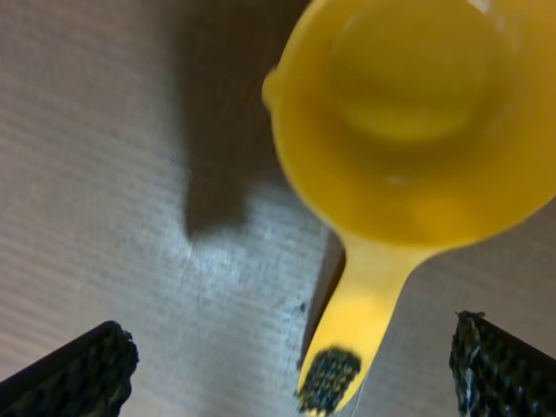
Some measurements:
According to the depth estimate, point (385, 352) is 13.5 cm from the camera.
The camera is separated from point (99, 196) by 12.2 cm.
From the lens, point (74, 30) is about 10.4 cm away.
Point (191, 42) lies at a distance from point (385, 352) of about 12.0 cm.
